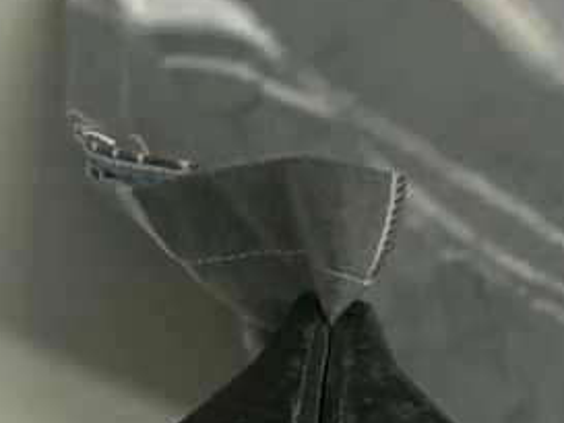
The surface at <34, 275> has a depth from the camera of 30.3 cm.
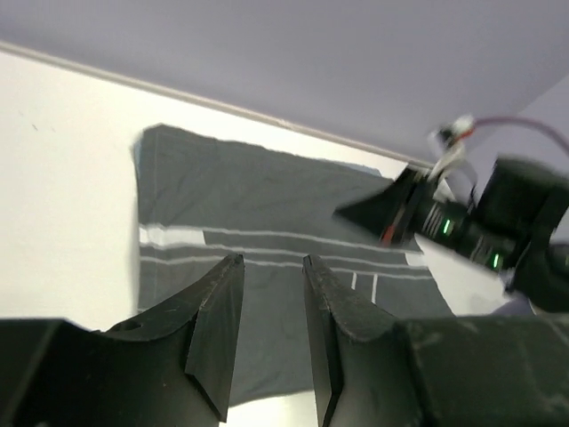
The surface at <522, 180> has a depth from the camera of 32.1 cm.
